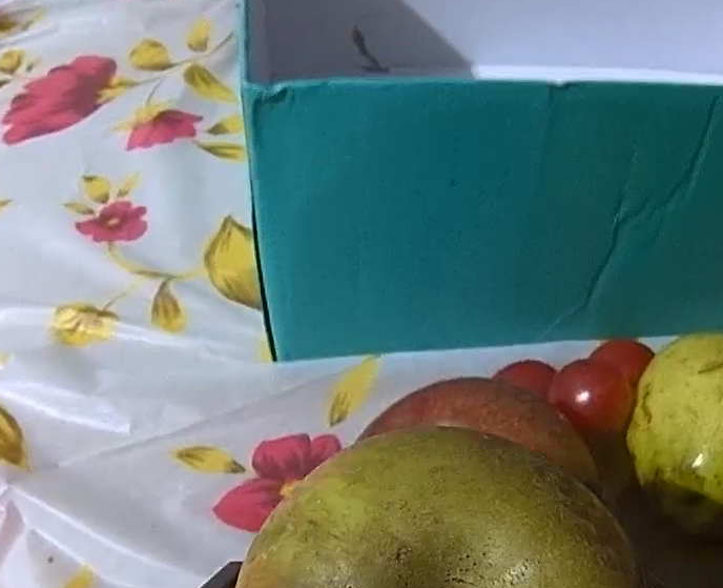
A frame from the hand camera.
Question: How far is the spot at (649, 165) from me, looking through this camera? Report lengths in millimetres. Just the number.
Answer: 210

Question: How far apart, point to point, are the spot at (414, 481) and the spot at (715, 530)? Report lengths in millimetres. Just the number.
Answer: 129

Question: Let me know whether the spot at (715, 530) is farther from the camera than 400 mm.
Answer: no

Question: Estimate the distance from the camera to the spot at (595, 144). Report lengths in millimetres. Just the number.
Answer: 203

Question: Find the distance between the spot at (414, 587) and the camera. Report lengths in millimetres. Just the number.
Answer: 98

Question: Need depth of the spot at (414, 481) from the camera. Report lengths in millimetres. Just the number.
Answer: 108

